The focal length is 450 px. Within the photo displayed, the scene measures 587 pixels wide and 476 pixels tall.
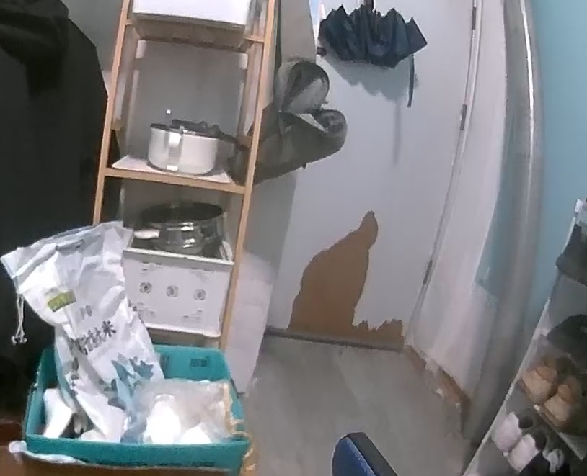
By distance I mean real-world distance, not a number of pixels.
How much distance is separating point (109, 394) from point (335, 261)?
50.43 inches

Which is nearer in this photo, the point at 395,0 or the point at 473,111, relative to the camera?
the point at 395,0

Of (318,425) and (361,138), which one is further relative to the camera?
(361,138)

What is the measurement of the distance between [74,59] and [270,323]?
4.261 feet

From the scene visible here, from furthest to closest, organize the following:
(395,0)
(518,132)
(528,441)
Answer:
(395,0) → (518,132) → (528,441)

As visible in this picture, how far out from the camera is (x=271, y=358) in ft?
5.395

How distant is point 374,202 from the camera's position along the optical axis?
5.882 ft

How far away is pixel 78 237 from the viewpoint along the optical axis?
0.638 m

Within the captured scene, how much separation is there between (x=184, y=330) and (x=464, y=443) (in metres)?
1.135

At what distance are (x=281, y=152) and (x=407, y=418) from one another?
1.051 meters

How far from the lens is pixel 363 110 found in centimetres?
168.5

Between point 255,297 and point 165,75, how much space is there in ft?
2.155

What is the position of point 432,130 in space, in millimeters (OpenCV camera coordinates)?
(596, -455, 1772)

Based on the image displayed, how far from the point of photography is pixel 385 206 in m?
1.809

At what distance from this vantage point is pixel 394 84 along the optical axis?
1.684m

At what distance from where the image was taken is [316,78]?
93.1 centimetres

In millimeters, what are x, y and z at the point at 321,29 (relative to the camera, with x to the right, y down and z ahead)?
(147, -775, 1541)

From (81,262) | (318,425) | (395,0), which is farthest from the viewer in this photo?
(395,0)

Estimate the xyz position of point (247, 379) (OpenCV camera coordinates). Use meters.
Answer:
(-0.135, 0.441, 1.337)

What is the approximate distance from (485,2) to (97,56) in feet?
5.265

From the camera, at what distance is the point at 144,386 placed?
676mm

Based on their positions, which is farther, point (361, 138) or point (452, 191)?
point (452, 191)

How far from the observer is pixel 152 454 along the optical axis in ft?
1.867
